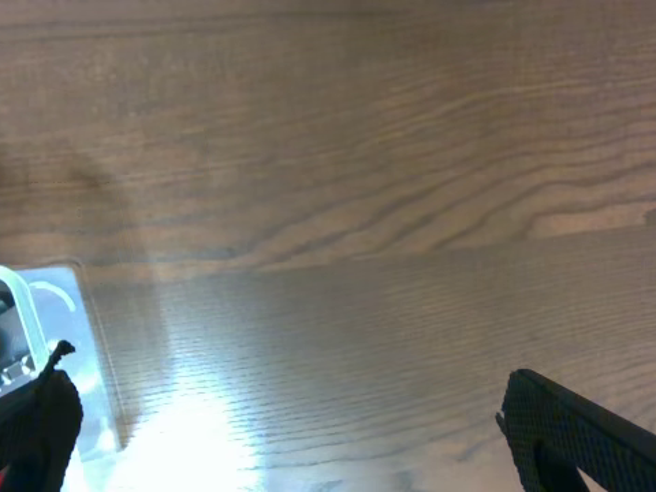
How far into the scene is pixel [313, 372], counting from the camera? (Unit: cm) A rough figure will do. Reply in plain English.
=> Its depth is about 36 centimetres.
Compute the depth of pixel [491, 120] in camera coordinates. (Unit: cm) A rough figure will do. Reply in plain English.
=> I'd estimate 37 centimetres.
Give the depth of pixel [447, 287] relative to the camera. (Unit: cm) A rough figure will do. Reply in plain English.
=> Maybe 37 centimetres.
What's the z-distance of pixel [510, 44] from the camera? (Unit: cm) A rough figure will do. Reply in plain English.
=> Pixel [510, 44] sits about 37 centimetres away.
